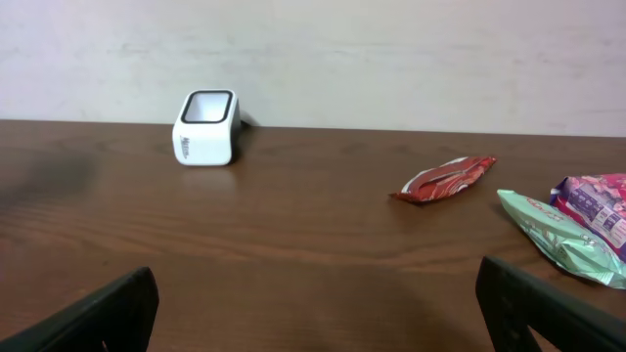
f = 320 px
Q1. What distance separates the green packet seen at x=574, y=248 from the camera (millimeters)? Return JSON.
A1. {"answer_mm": 274}

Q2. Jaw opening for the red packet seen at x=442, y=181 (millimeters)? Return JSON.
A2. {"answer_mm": 41}

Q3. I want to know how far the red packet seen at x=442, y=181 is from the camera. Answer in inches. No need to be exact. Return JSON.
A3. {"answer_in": 16}

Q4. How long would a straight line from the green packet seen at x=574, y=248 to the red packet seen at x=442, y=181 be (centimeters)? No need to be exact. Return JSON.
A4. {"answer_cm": 15}

